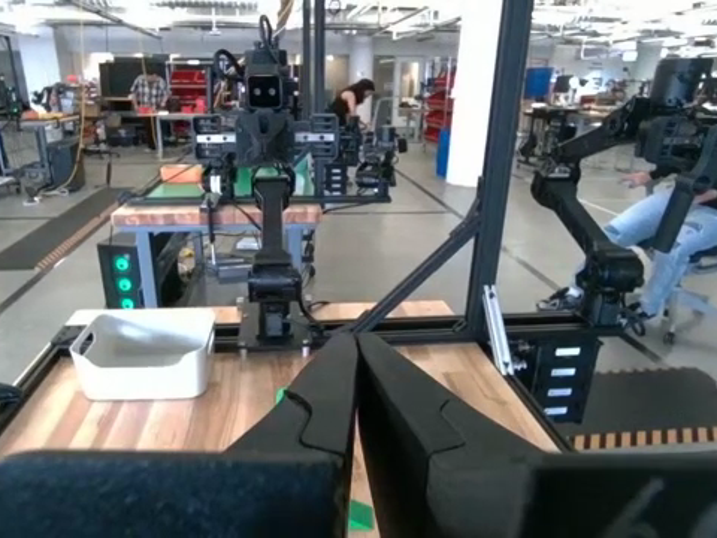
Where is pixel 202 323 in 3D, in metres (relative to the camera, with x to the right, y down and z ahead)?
(-0.265, 0.092, 0.799)

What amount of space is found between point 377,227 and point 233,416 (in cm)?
368.1

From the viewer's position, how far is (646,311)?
108.84 inches

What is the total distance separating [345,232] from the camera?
4.162 metres

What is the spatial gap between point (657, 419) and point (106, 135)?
5266 mm

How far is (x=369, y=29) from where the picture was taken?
16.018 feet

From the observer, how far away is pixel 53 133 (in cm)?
478.9

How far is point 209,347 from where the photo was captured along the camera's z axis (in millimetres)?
709

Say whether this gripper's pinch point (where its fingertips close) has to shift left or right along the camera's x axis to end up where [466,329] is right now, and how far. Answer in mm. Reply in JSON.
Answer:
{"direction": "right", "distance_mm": 192}

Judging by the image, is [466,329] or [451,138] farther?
[451,138]

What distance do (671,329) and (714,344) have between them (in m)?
0.203

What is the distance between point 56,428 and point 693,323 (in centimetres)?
336.0

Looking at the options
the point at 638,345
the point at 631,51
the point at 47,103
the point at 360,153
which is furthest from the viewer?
the point at 631,51

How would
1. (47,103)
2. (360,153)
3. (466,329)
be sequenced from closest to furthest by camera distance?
(466,329) < (360,153) < (47,103)

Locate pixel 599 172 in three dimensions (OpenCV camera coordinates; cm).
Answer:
(277.5, -111.4, 583.1)

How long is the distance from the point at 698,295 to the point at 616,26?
3.076 meters

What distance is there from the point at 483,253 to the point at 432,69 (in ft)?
16.060

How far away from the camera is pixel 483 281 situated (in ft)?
2.784

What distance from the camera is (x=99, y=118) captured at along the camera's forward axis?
15.849 ft

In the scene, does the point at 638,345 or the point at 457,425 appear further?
the point at 638,345

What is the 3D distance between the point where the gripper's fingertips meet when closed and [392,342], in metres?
0.768

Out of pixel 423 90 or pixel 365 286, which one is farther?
pixel 423 90

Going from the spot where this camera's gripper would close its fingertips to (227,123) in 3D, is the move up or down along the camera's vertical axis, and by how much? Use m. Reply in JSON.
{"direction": "up", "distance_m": 0.204}

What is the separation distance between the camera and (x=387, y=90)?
5.176 metres

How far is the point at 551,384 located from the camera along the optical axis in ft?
3.086

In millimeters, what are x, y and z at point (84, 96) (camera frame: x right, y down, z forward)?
(-2803, -1767, 4714)

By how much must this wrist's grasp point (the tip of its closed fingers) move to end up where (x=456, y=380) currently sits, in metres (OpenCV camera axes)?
(0.152, 0.156, 0.669)
